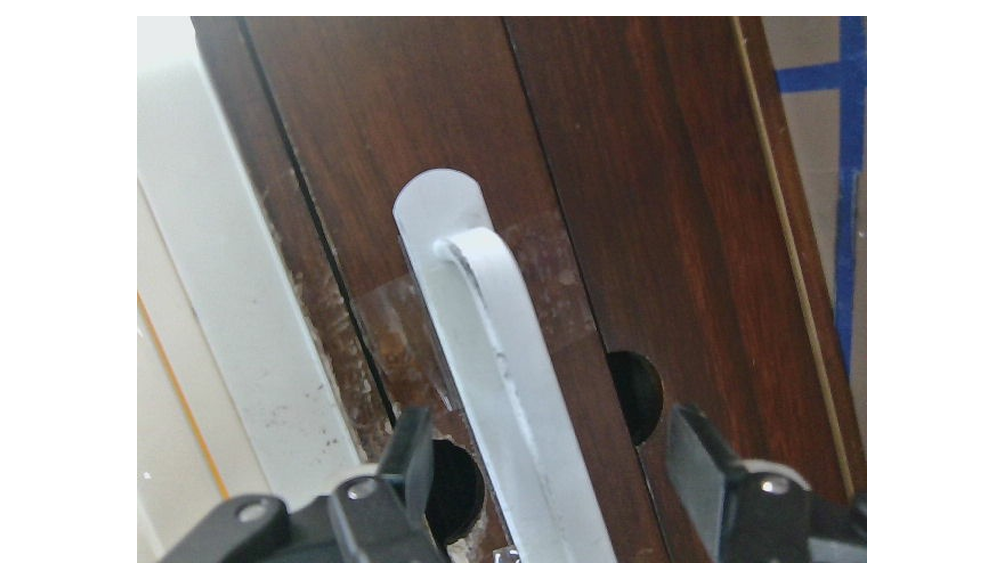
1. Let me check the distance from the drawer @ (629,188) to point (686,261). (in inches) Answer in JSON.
{"value_in": 1.5}
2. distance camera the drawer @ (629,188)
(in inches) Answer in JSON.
{"value_in": 7.8}
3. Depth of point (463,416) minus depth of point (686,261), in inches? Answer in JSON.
{"value_in": -1.3}
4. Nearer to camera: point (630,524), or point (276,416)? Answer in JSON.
{"value": "point (276,416)"}
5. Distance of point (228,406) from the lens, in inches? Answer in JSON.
{"value_in": 6.3}
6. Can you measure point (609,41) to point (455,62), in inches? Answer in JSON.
{"value_in": 2.4}
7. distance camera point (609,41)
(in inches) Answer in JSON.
{"value_in": 7.6}
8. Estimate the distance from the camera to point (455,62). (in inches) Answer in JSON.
{"value_in": 6.8}
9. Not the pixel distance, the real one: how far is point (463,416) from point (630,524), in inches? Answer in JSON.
{"value_in": 3.2}
